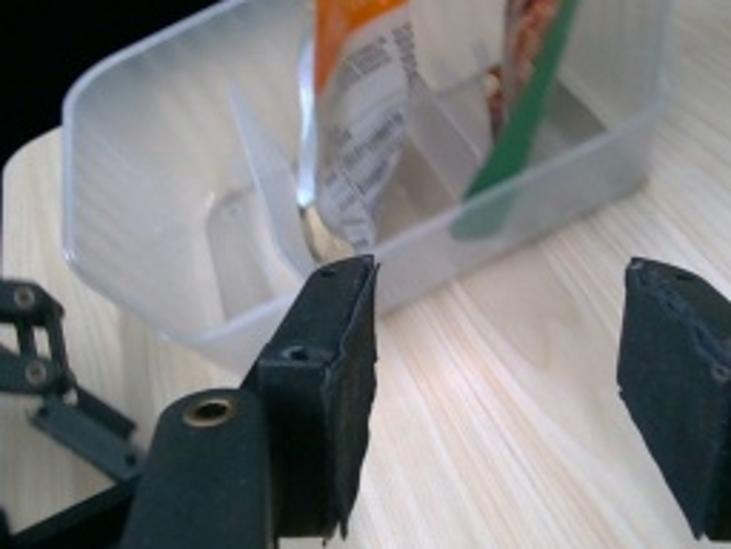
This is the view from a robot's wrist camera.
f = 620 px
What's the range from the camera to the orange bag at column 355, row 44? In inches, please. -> ~9.1 in
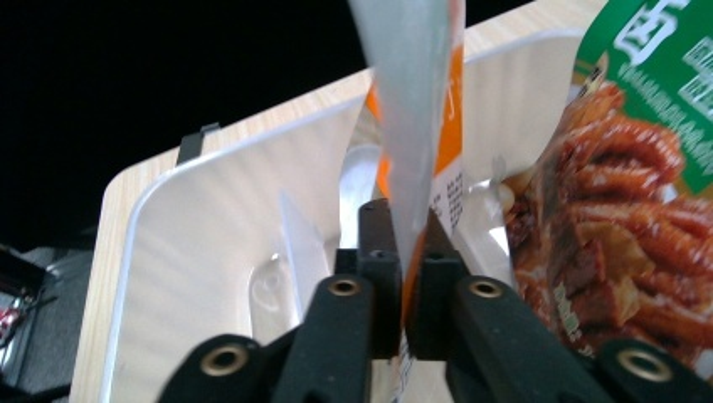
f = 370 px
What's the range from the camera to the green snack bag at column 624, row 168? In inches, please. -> ~5.1 in
